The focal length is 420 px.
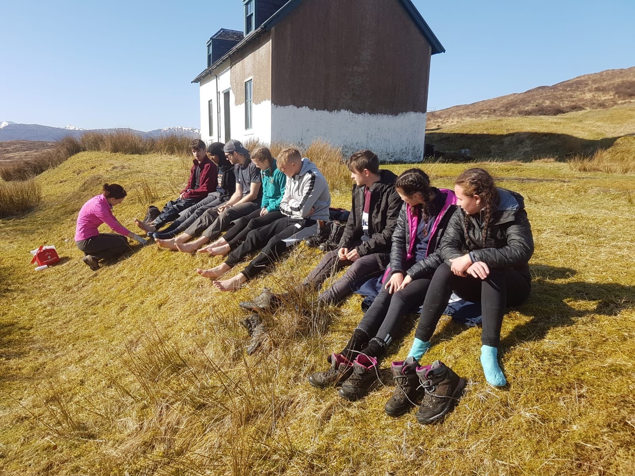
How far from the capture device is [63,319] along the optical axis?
18.0 ft

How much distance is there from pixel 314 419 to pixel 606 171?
13.1 meters

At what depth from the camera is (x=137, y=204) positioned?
9203 millimetres

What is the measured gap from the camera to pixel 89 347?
4621mm

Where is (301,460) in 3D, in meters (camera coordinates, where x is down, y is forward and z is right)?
(1.29, 2.41, -0.09)

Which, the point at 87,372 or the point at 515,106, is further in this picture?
the point at 515,106

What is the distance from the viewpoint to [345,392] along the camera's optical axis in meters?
2.74

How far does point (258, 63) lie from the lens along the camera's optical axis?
15195 millimetres

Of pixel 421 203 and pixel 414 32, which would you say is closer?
pixel 421 203

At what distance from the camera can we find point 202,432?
2812mm

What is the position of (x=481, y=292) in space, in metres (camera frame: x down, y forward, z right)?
(0.37, 2.83, 1.11)

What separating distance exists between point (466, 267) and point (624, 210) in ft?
18.9

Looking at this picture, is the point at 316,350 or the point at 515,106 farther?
the point at 515,106

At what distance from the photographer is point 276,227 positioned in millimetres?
5152

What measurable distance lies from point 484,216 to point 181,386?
2.60 m

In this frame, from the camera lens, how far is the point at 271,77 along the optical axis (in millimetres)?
14234

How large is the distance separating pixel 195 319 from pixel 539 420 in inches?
127

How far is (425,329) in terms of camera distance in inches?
109

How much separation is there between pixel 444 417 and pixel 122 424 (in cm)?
234

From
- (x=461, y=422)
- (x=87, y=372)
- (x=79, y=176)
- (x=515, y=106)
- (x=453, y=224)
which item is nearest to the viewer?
(x=461, y=422)

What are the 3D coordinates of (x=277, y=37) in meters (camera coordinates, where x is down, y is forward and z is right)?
(-6.80, 14.07, -1.36)

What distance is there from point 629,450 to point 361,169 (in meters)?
2.76

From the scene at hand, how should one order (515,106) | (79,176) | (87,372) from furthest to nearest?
(515,106), (79,176), (87,372)
